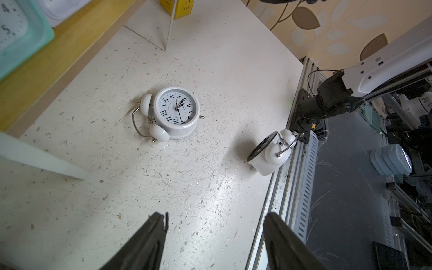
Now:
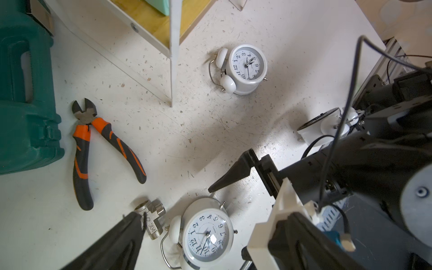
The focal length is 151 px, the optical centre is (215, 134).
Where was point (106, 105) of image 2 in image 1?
out of view
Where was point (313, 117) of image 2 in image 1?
[259, 141]
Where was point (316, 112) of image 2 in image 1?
[261, 135]
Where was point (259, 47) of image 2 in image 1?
[190, 84]
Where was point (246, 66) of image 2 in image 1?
[177, 109]
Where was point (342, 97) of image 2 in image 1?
[281, 114]
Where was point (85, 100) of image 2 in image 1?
out of view
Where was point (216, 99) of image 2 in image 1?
[149, 151]
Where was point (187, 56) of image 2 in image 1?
[102, 109]
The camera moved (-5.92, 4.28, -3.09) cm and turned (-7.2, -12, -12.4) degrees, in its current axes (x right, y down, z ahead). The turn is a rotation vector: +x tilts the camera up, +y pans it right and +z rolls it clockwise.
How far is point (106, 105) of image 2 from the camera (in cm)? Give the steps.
Match in image 1: out of view, so can't triangulate
Estimated depth: about 25.4 cm
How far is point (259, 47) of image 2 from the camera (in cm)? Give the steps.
Match in image 1: (190, 84)
Lens distortion: small, but non-square pixels can throw off triangulation
Estimated depth: about 36.1 cm
